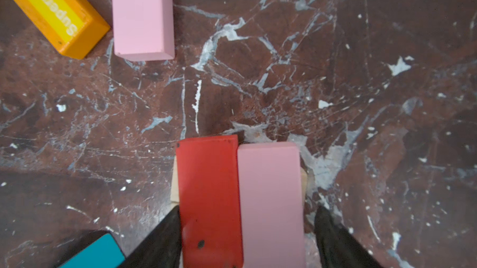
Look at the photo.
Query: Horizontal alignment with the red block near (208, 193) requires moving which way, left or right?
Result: Left
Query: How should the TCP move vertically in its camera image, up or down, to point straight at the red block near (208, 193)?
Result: Up
